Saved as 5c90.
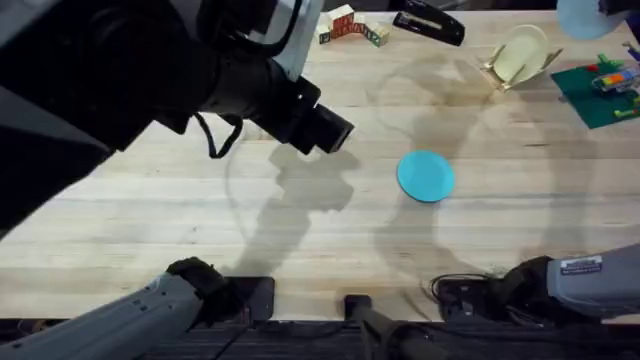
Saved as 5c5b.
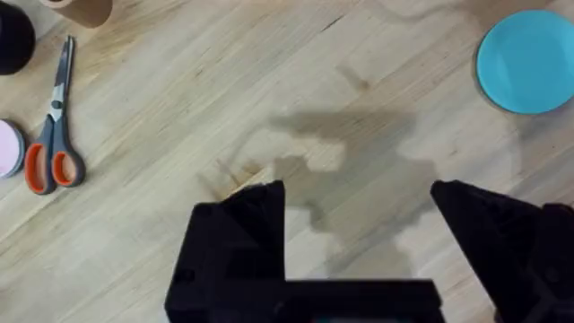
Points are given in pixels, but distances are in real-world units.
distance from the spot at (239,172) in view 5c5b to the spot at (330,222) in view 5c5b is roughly 12.9 cm
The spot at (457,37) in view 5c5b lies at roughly 38.0 cm from the camera.
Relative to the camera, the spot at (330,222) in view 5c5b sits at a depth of 40.2 cm.
